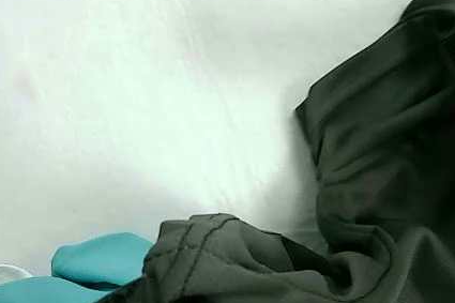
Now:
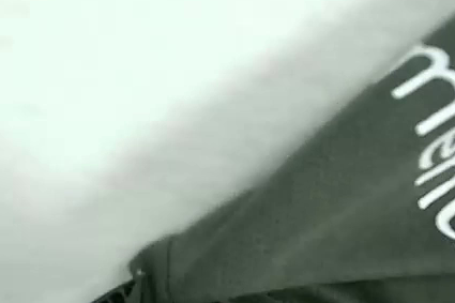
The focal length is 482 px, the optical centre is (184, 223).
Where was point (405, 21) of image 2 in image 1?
out of view
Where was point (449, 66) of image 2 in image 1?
out of view
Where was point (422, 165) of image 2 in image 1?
out of view
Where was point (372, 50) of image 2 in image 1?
out of view
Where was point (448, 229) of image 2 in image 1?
out of view
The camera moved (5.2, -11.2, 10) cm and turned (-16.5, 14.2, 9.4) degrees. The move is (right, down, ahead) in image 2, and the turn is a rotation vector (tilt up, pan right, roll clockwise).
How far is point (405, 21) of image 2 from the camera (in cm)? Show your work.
In image 1: out of view, so can't triangulate
Depth by eye: about 12.1 cm
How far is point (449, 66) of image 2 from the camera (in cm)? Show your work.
In image 1: out of view, so can't triangulate
Depth by eye: about 11.8 cm
